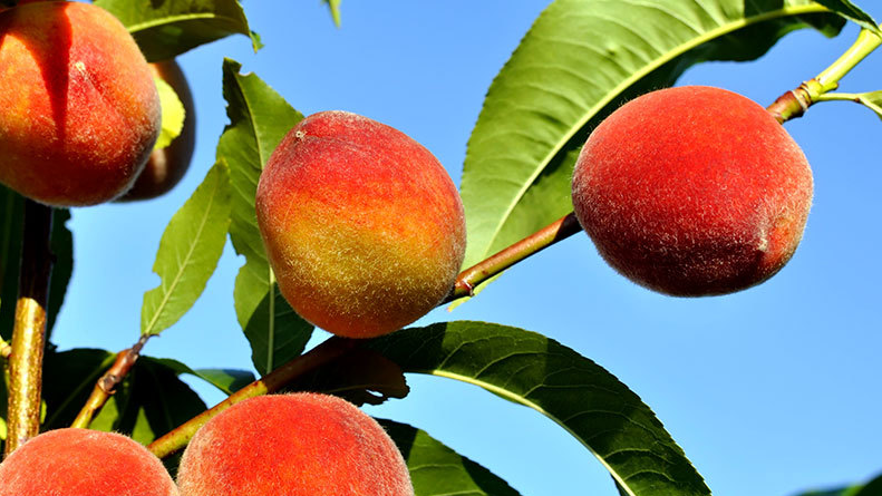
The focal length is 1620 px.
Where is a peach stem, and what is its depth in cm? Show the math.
Position in the image: (29, 329)
Endpoints: (9, 454), (40, 204)
Span in pixels = √((40 − 9)² + (454 − 204)²) = 252 px
Real span ≈ 7.5 cm
Depth = focal length × real span / span in pixels = 1620 × 7.5 / 252 = 48.2 cm
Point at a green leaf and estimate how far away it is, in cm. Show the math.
Position in the image: (243, 175)
Endpoints: (236, 64), (270, 369)
Span in pixels = √((270 − 236)² + (369 − 64)²) = 307 px
Real span ≈ 9.6 cm
Depth = focal length × real span / span in pixels = 1620 × 9.6 / 307 = 50.7 cm
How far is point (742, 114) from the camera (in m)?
0.44
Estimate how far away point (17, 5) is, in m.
0.48
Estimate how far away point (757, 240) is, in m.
0.42
